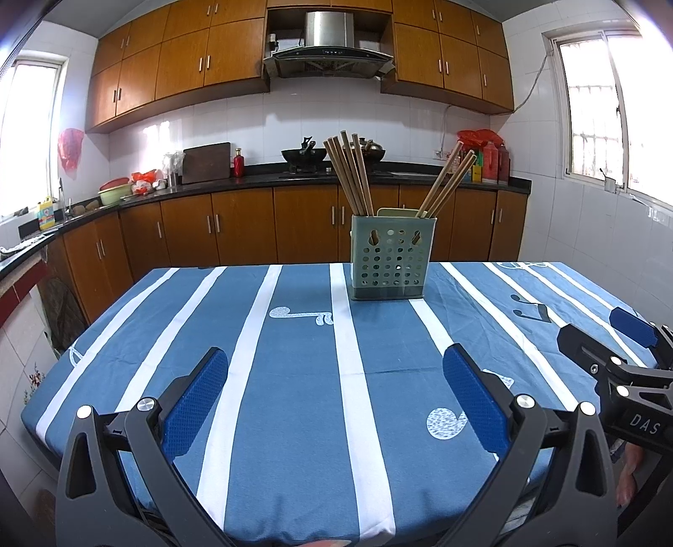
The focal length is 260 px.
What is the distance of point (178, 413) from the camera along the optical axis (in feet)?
0.20

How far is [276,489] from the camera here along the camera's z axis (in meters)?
0.15

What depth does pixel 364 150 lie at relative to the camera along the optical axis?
1.56 meters

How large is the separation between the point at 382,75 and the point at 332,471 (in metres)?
2.25

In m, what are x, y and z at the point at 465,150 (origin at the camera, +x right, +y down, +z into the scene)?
(1.122, -1.055, 1.861)

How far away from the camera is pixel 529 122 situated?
1383 mm

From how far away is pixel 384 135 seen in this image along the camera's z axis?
186.5cm

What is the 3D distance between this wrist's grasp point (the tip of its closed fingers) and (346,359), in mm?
183

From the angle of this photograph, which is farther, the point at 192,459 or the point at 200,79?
the point at 200,79

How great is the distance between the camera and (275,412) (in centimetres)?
22.4

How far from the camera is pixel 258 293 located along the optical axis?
452mm

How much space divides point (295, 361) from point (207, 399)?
0.22 m

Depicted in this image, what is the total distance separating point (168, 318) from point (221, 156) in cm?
178.4

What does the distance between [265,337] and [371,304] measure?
7.08 inches

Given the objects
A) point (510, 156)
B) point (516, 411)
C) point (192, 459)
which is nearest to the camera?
point (516, 411)

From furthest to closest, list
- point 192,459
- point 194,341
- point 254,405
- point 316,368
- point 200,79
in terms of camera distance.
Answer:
point 200,79, point 194,341, point 316,368, point 254,405, point 192,459

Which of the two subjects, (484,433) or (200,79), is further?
(200,79)

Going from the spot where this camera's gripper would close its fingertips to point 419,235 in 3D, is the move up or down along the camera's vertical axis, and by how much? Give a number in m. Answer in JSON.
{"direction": "up", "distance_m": 0.093}

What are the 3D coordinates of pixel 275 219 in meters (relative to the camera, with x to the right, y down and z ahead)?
(-0.357, -0.315, 1.484)

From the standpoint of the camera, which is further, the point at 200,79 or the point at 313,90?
the point at 313,90

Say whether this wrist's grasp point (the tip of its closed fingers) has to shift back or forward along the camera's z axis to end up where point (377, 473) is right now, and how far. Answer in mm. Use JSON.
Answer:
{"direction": "forward", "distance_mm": 33}

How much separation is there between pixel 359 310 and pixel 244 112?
196.6 centimetres

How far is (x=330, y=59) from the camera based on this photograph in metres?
1.28

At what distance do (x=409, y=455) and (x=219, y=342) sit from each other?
0.27 metres

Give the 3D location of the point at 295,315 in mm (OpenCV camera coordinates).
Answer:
(-61, 64, 387)

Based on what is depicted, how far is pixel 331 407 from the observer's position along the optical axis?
0.767 feet

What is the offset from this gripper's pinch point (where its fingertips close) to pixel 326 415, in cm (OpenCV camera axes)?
(-0.9, 10.2, 9.4)
